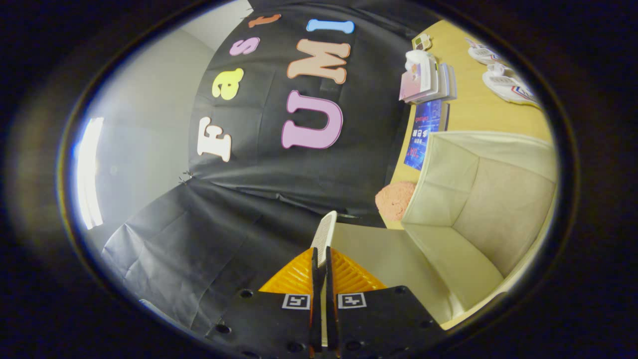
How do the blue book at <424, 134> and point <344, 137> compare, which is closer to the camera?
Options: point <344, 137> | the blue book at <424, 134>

the blue book at <424, 134>

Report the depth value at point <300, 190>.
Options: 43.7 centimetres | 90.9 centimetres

90.9 centimetres

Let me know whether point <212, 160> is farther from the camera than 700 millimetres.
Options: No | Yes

Yes

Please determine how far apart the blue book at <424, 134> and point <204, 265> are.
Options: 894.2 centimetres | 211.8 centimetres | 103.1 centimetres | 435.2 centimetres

103.1 centimetres

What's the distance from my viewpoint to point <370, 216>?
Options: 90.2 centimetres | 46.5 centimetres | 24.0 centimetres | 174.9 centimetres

90.2 centimetres

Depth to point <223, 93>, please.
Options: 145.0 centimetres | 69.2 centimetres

69.2 centimetres

